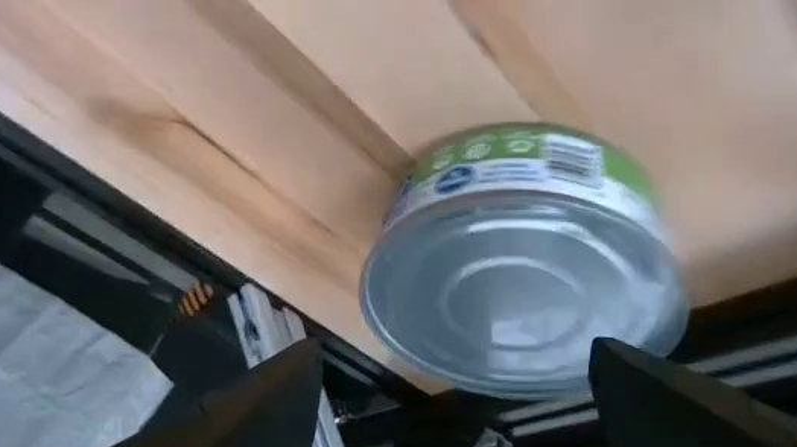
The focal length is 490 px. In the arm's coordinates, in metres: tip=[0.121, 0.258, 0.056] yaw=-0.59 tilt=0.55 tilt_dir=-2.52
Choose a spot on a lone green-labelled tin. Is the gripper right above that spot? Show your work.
Lone green-labelled tin: pixel (530, 266)
Spot straight below the gripper: (482, 262)
Error right in the picture ~ 0.012 m
Error up in the picture ~ 0.001 m
Picture right, in the arm's axes = (cos(yaw), sin(yaw)) = (cos(-0.59), sin(-0.59)) = (0.831, -0.556)
Picture up, in the arm's axes = (-sin(yaw), cos(yaw)) = (0.556, 0.831)
Move = error right * picture right + error up * picture up = 0.012 * (0.831, -0.556) + 0.001 * (0.556, 0.831) = (0.011, -0.006) m
New position = tip + move = (0.121, 0.258) + (0.011, -0.006) = (0.132, 0.252) m
Length of the move = sqrt(0.011**2 + (-0.006)**2) = 0.013 m
Lined up (within 0.02 m)? 0.013 < 0.02, so yes
